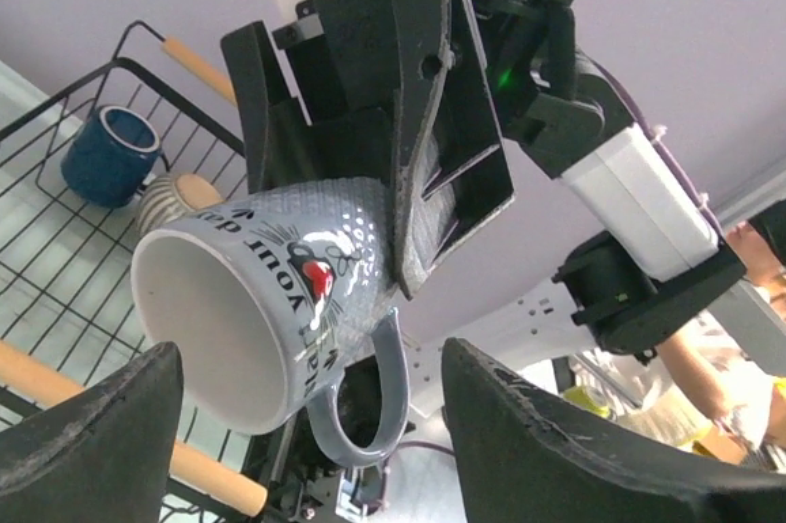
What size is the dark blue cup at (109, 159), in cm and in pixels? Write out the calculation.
Actual span ≈ 11.5 cm
Endpoints: (84, 200), (137, 114)
Span in pixels = √((137 - 84)² + (200 - 114)²) = 101 px
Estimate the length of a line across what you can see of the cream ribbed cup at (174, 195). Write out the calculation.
Actual span ≈ 8.3 cm
Endpoints: (139, 210), (207, 182)
Span in pixels = √((207 - 139)² + (210 - 182)²) = 74 px
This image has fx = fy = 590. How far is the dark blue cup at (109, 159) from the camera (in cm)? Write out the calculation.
Depth = focal length · actual span / span in pixels = 590 · 11.5 / 101 = 67.2 cm
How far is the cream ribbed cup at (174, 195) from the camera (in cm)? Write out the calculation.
Depth = focal length · actual span / span in pixels = 590 · 8.3 / 74 = 66.2 cm
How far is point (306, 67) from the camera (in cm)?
26.2
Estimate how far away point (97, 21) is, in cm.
75.4
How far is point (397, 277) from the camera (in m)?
0.19
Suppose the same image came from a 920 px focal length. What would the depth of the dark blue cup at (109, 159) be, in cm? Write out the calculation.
Depth = focal length · actual span / span in pixels = 920 · 11.5 / 101 = 104.8 cm
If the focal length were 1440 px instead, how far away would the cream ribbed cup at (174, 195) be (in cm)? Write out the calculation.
Depth = focal length · actual span / span in pixels = 1440 · 8.3 / 74 = 161.5 cm
